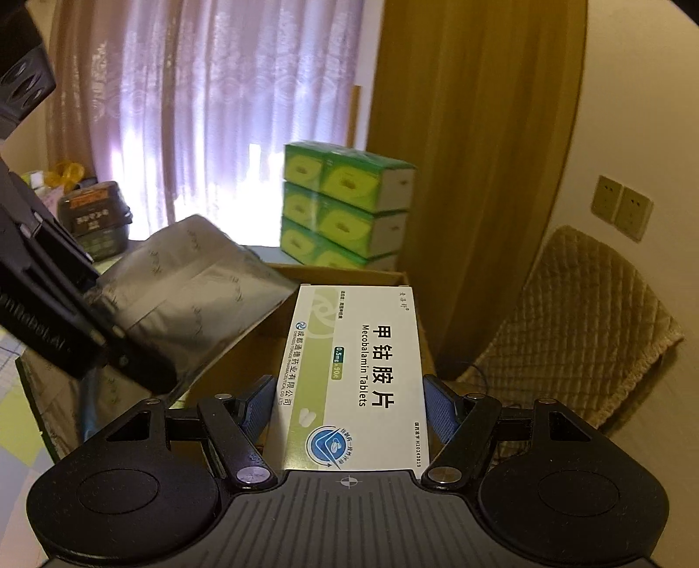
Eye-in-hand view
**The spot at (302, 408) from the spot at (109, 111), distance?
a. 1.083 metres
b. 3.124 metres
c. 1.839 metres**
c

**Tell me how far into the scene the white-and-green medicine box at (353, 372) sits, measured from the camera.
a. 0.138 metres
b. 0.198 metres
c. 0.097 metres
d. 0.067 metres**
a

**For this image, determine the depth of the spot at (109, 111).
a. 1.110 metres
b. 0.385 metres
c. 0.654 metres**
a

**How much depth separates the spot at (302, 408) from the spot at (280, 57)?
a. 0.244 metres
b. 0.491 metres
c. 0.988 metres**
c

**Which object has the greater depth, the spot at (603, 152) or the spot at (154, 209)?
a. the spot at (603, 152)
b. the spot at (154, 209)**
b

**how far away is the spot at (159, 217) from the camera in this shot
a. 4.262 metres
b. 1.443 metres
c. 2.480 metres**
b

